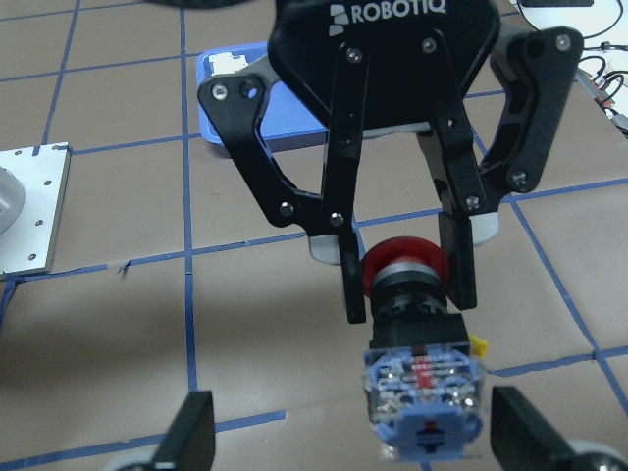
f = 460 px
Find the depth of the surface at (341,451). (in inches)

19 in

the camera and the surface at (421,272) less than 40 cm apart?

yes

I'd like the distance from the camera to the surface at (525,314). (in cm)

57 cm

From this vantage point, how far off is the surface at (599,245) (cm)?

63 cm

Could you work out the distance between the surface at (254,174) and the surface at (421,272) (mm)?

86 mm

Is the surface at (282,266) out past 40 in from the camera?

no

